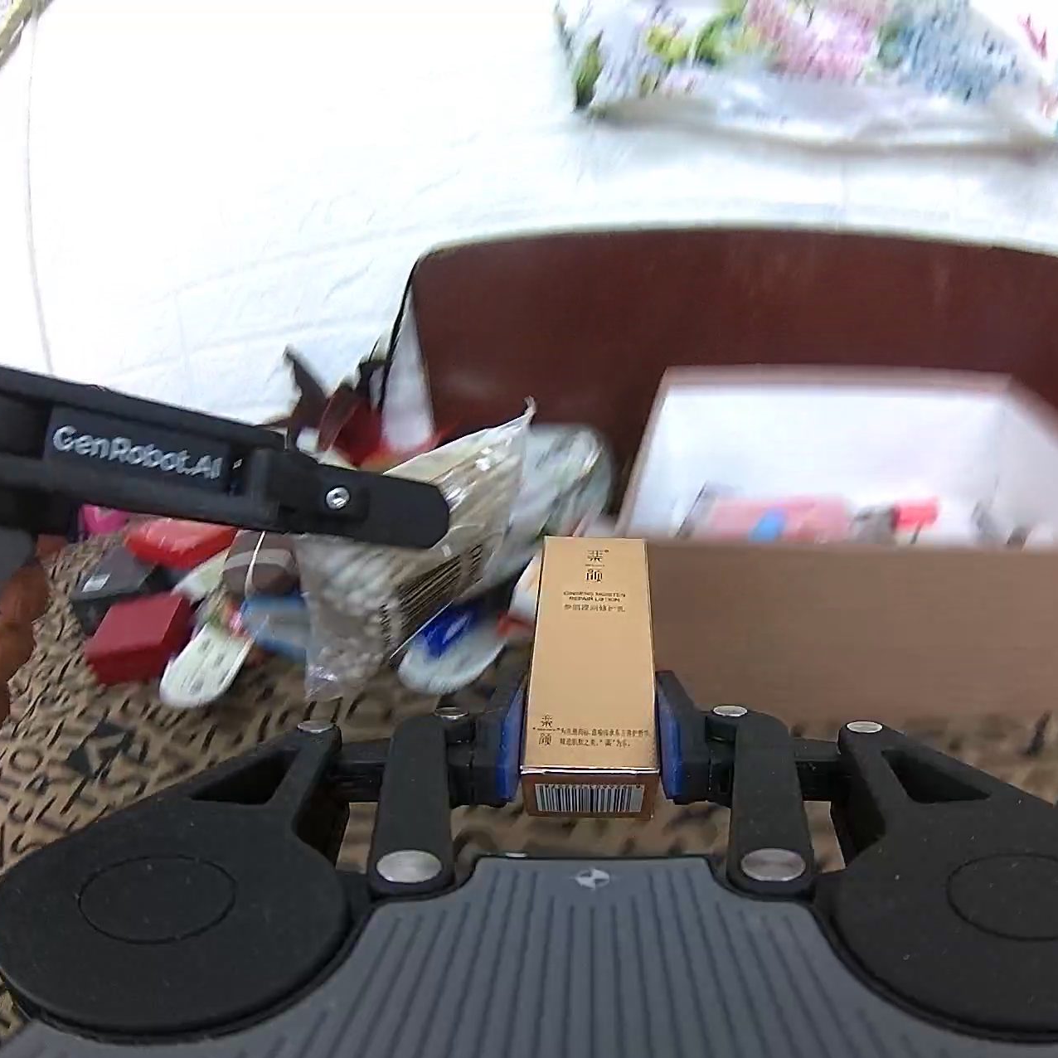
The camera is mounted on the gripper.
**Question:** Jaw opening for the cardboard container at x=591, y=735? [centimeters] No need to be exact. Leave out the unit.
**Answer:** 3

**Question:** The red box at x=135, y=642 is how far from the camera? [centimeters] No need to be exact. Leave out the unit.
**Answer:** 36

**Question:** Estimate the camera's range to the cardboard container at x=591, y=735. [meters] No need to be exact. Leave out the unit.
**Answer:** 0.12

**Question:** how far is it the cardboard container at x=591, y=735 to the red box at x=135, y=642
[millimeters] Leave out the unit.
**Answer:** 416

